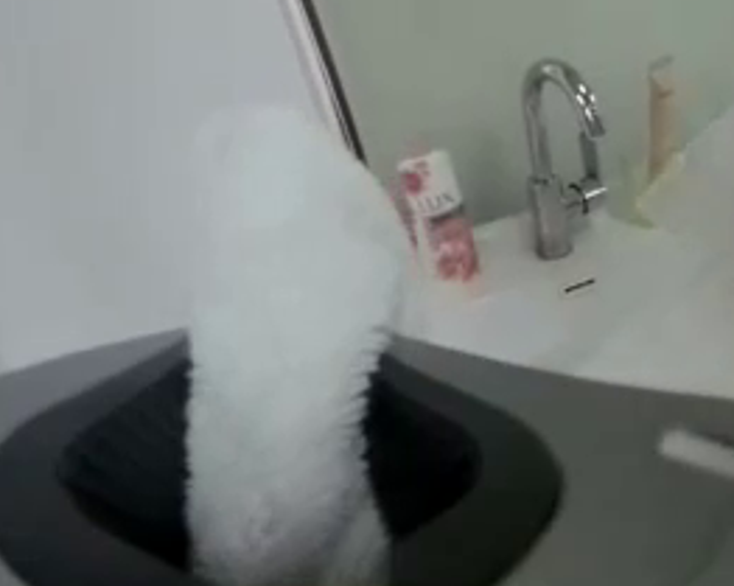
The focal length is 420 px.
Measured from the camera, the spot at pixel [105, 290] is 0.698 metres away.
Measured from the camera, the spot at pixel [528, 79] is 0.441 metres away.
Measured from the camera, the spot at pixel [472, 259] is 0.569 metres away.
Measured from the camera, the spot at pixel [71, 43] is 0.466 metres away.
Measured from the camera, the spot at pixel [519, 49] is 0.634 metres away.
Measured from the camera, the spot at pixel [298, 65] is 0.497 metres away.
